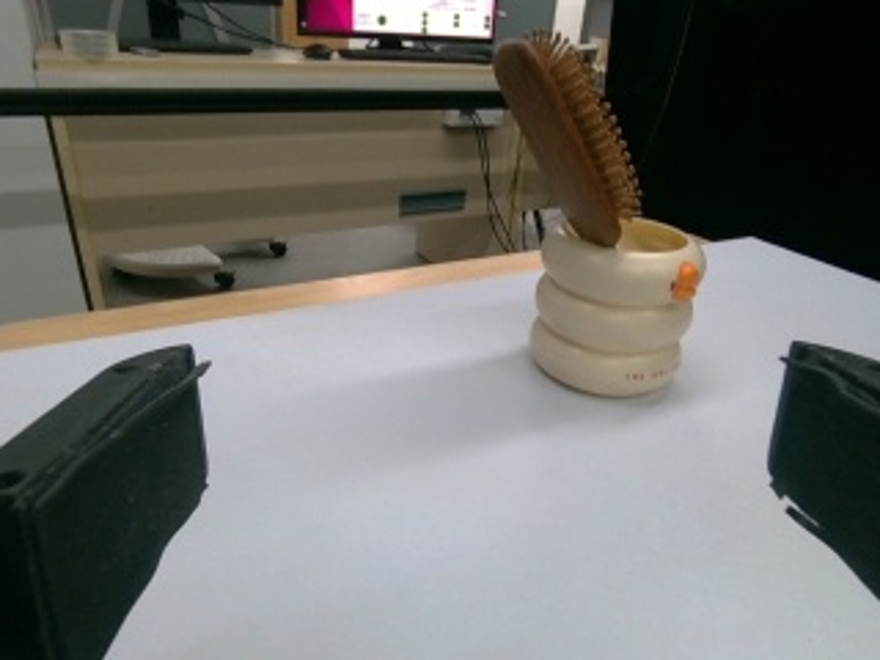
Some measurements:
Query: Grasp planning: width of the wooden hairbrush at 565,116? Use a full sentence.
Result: The span of the wooden hairbrush at 565,116 from edge to edge is 1.8 inches.
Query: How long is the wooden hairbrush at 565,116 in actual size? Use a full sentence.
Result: Tip to tip, the wooden hairbrush at 565,116 measures about 4.5 inches.
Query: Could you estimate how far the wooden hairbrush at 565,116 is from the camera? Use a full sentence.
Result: In this image, the depth of the wooden hairbrush at 565,116 is roughly 12.2 inches.
